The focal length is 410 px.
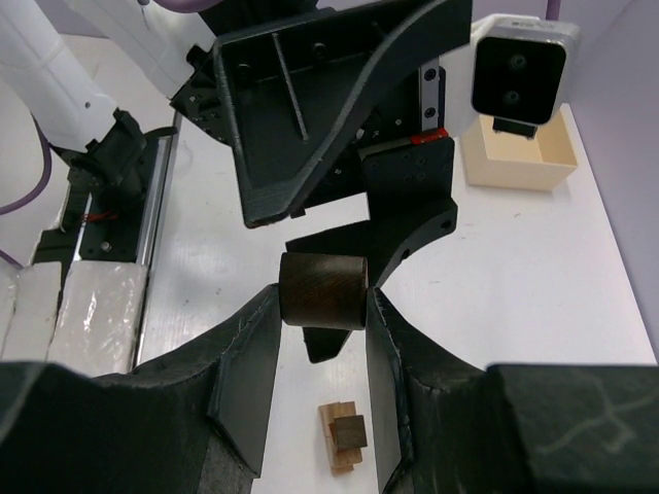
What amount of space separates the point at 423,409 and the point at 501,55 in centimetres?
20.0

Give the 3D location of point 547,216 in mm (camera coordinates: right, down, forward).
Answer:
(338, -46, 649)

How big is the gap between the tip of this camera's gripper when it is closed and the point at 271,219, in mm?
46

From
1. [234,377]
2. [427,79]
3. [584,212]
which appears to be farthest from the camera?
[584,212]

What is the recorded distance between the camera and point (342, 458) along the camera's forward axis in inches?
16.20

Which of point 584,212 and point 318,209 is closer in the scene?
point 318,209

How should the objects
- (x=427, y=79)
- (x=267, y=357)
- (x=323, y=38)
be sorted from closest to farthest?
1. (x=267, y=357)
2. (x=323, y=38)
3. (x=427, y=79)

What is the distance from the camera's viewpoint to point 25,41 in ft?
1.077

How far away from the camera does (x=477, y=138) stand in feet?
2.064

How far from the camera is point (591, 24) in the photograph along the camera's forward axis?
682mm

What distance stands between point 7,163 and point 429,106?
24.85 inches

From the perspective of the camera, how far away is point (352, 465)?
456 mm

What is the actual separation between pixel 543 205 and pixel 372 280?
565mm

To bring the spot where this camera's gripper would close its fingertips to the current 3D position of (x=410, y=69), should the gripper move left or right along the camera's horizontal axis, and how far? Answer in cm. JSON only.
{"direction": "right", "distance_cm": 3.3}

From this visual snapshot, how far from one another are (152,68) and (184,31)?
0.038 m

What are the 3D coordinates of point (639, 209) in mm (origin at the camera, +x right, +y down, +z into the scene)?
(460, -54, 608)

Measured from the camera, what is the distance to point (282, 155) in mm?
125

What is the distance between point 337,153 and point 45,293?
0.522 meters

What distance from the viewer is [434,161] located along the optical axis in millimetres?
215

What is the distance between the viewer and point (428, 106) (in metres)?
0.201

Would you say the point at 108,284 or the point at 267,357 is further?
the point at 108,284

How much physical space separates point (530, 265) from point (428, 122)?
47.8 cm

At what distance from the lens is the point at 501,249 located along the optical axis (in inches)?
24.08

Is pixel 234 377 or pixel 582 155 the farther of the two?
pixel 582 155

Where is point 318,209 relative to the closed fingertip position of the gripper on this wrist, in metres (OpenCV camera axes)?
(-0.023, -0.071, 0.447)

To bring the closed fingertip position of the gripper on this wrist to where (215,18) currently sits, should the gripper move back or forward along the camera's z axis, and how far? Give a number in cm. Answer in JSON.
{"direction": "forward", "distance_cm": 7.8}

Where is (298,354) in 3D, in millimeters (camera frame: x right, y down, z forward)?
(-50, 137, 506)
